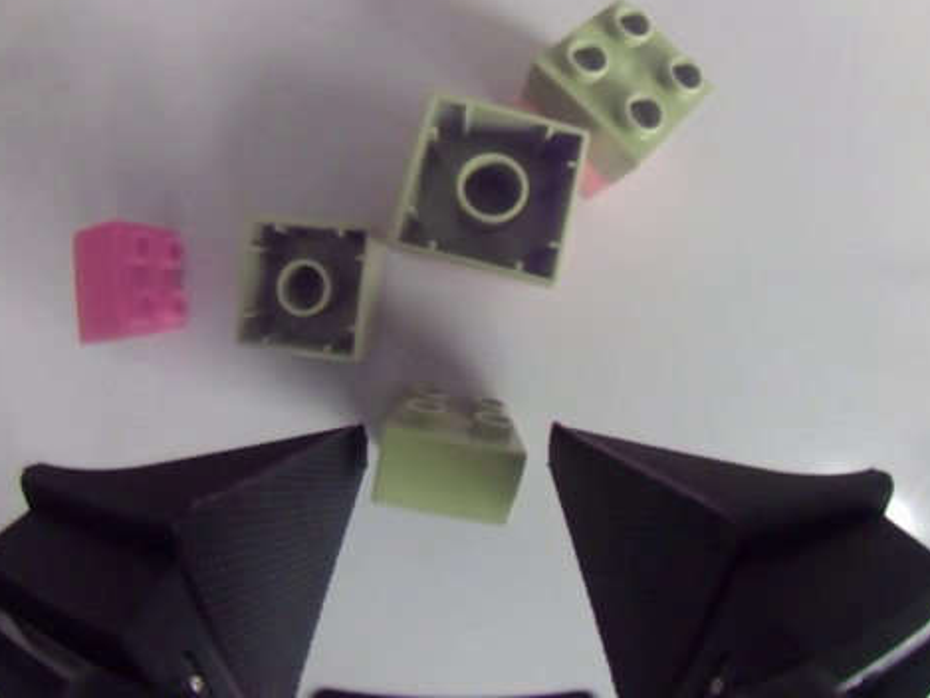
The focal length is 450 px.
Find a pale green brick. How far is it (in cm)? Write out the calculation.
Position in the image: (449, 459)
Edge pixels: (380, 440), (522, 469)
Span in pixels = sqrt((522 - 380)**2 + (469 - 440)**2) = 145 px
True span ~ 3.1 cm
Distance = focal length * true span / span in pixels = 450 * 3.1 / 145 = 9.6 cm
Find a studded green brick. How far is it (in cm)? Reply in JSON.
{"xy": [621, 84], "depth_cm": 8.2}
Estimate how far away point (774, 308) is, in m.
0.124
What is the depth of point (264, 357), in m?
0.123
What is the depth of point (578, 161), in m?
0.080
